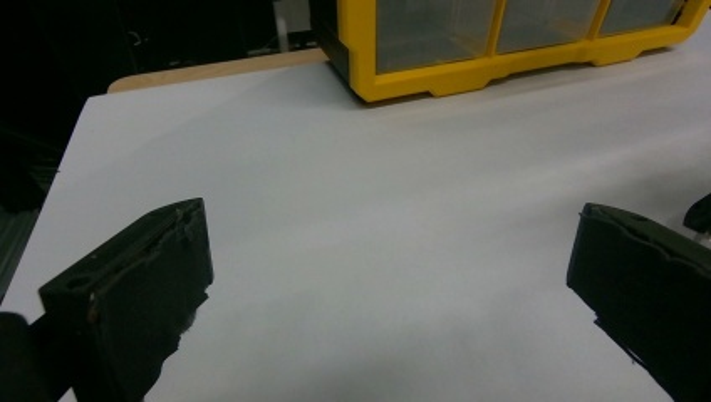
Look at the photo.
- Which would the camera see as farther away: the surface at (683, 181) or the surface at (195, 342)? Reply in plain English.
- Comparing the surface at (683, 181) with the surface at (195, 342), the object at greater depth is the surface at (683, 181).
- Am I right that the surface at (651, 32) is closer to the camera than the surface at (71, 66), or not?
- Yes.
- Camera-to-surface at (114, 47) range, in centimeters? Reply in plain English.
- The surface at (114, 47) sits 106.9cm from the camera.
